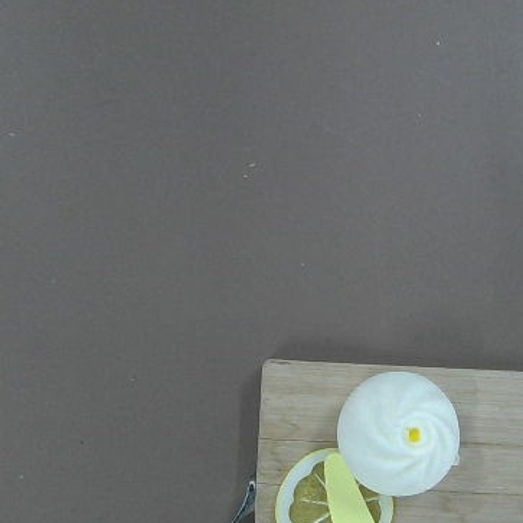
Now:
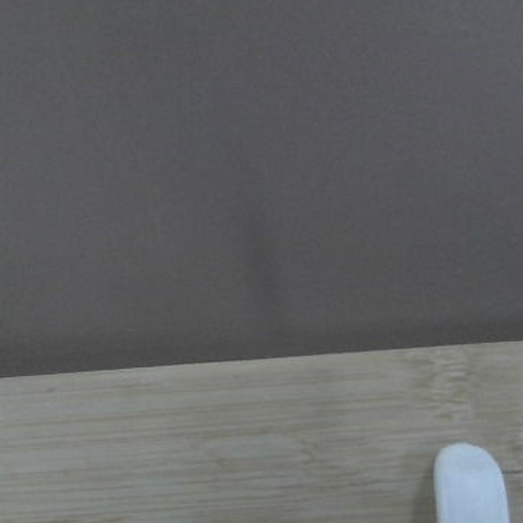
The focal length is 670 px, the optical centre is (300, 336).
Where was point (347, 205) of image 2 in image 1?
out of view
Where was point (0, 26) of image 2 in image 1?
[499, 184]
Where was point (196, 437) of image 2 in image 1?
out of view
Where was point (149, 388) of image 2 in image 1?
out of view
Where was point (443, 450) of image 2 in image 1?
out of view
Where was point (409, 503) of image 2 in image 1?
out of view
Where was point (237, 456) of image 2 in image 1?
out of view
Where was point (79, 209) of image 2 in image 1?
out of view
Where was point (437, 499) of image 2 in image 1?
out of view
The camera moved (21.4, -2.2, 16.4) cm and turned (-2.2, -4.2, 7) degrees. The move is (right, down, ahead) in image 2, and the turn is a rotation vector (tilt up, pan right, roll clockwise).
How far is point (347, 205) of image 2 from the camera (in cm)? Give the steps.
In image 1: out of view, so can't triangulate
Depth by eye: about 19.4 cm
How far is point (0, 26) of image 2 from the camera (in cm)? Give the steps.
In image 1: (499, 184)
Lens distortion: small
Without the rotation = (499, 184) rotated by (2.2, 4.2, -7) degrees = (533, 126)
Disparity in x = 533 - 0 = 533 px
Pixels from centre = 533 - 300 = 233 px
Depth = (focal length * move right - pixels from centre * move ahead) / disparity = (670 * 21.4 - 233 * 16.4) / 533 = (14338 - 3821.2) / 533 = 10516.8 / 533 = 19.7 cm
